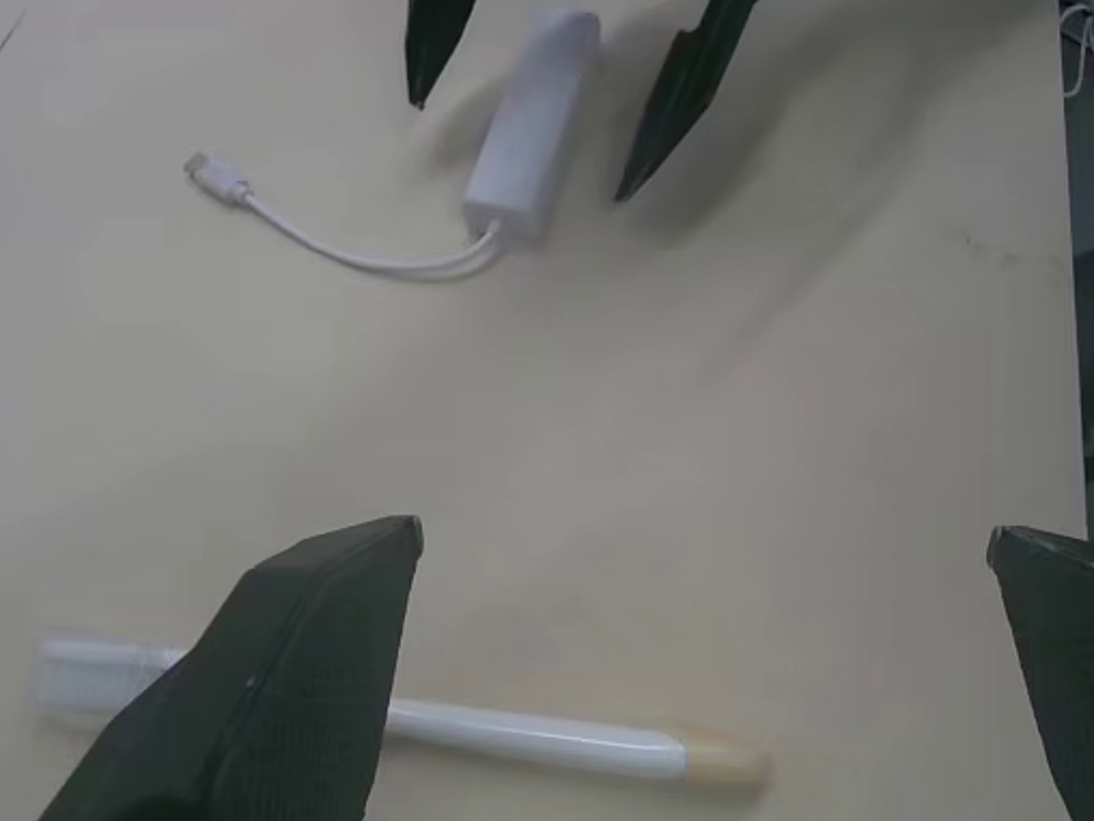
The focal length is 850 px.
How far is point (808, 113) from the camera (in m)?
0.302
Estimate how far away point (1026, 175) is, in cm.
28.9
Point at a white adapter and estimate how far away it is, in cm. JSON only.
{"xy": [524, 158], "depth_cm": 29.0}
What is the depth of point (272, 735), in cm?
6.4
